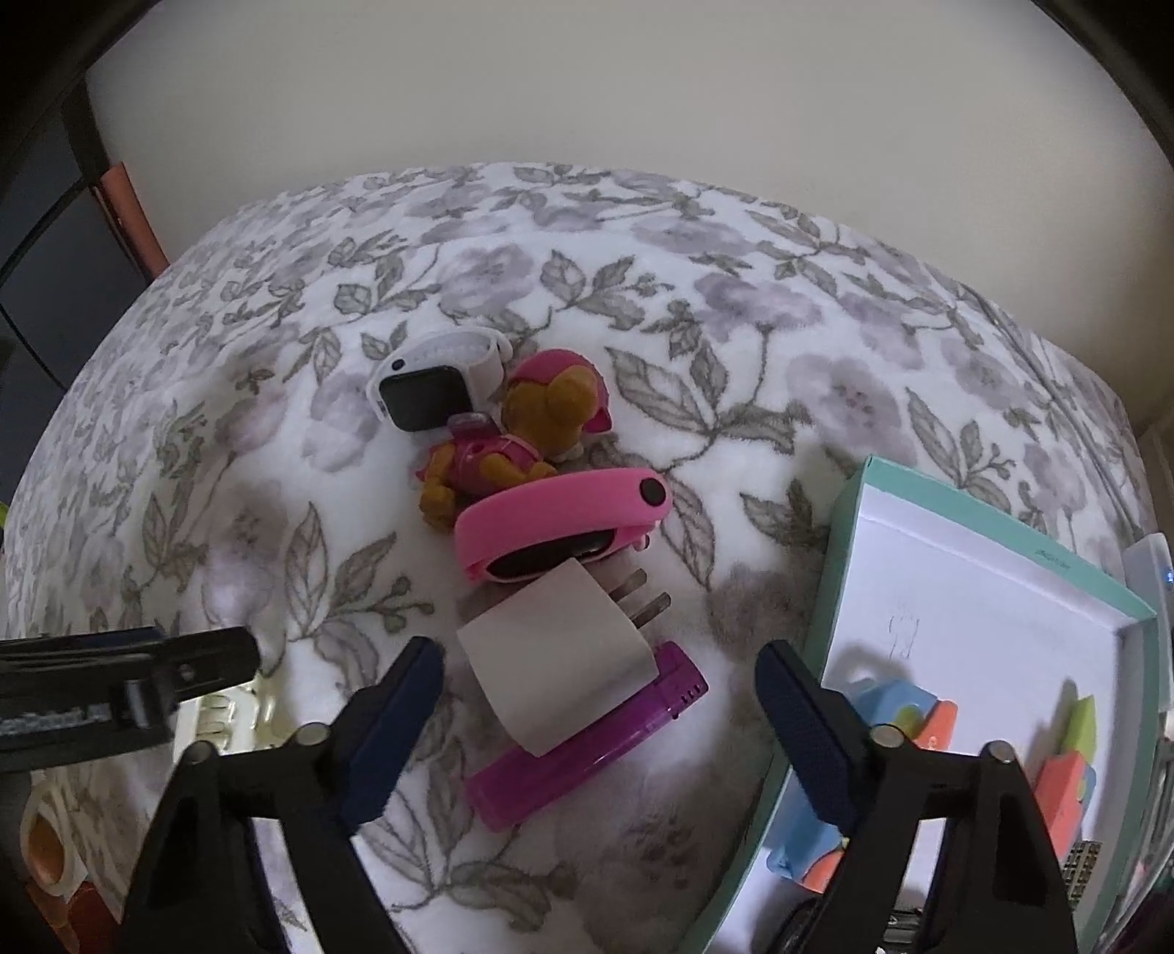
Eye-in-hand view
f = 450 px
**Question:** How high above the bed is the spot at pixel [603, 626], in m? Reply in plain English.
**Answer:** Relative to the bed, the height of the spot at pixel [603, 626] is 0.033 m.

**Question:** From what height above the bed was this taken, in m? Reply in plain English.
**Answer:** The lens's height over the bed is 0.143 m.

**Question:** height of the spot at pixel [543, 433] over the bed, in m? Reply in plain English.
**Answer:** The spot at pixel [543, 433] is 0.023 m above the bed.

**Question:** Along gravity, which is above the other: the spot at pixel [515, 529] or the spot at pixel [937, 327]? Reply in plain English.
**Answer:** Of the spot at pixel [515, 529] and the spot at pixel [937, 327], the spot at pixel [515, 529] is higher.

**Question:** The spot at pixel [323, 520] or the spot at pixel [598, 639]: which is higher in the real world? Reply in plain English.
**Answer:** Of the spot at pixel [323, 520] and the spot at pixel [598, 639], the spot at pixel [598, 639] is higher.

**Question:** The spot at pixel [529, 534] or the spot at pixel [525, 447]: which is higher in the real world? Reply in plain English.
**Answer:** Of the spot at pixel [529, 534] and the spot at pixel [525, 447], the spot at pixel [529, 534] is higher.

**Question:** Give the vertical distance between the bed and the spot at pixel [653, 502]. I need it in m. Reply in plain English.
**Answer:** Measured up from the bed, the spot at pixel [653, 502] is at 0.038 m.

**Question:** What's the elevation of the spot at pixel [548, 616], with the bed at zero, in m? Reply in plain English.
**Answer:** The spot at pixel [548, 616] is 0.028 m above the bed.

